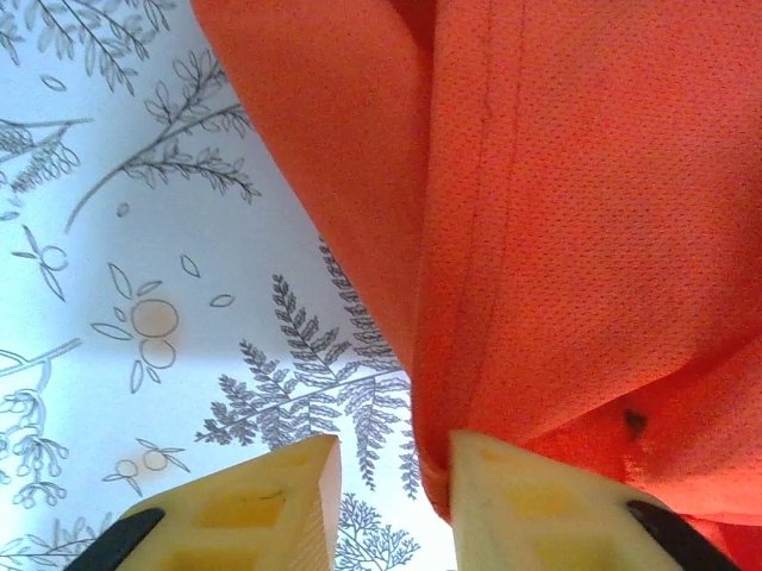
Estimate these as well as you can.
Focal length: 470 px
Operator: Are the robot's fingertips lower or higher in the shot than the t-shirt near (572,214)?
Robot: In the shot, the robot's fingertips appear lower than the t-shirt near (572,214).
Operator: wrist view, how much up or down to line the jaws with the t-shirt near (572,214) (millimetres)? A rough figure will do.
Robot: Around 46 mm up, I think.
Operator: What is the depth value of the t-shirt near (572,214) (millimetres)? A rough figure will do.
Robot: Roughly 88 mm.
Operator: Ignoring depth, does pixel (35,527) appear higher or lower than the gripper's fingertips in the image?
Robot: In the image, pixel (35,527) appears lower than the gripper's fingertips.
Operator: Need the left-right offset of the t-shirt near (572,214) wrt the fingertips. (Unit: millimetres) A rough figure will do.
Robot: Just about 34 mm to the right.
